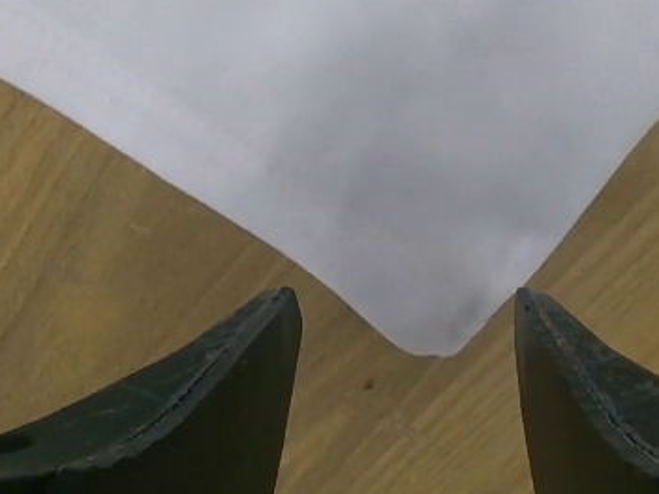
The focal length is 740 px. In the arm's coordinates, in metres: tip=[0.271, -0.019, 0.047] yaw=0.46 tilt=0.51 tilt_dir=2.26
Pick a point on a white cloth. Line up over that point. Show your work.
White cloth: at (383, 4)
Going straight down, the gripper lands at: (426, 237)
Offset right in the picture: about -0.008 m
Offset up in the picture: about 0.055 m
Picture right, in the arm's axes = (cos(yaw), sin(yaw)) = (cos(0.46), sin(0.46)) = (0.896, 0.444)
Picture up, in the arm's axes = (-sin(yaw), cos(yaw)) = (-0.444, 0.896)
Move = offset right * picture right + offset up * picture up = -0.008 * (0.896, 0.444) + 0.055 * (-0.444, 0.896) = (-0.032, 0.046) m
New position = tip + move = (0.271, -0.019) + (-0.032, 0.046) = (0.239, 0.027) m
Distance to move = sqrt((-0.032)^2 + 0.046^2) = 0.056 m
Already lined up (within 0.02 m)? 0.056 >= 0.02, so no
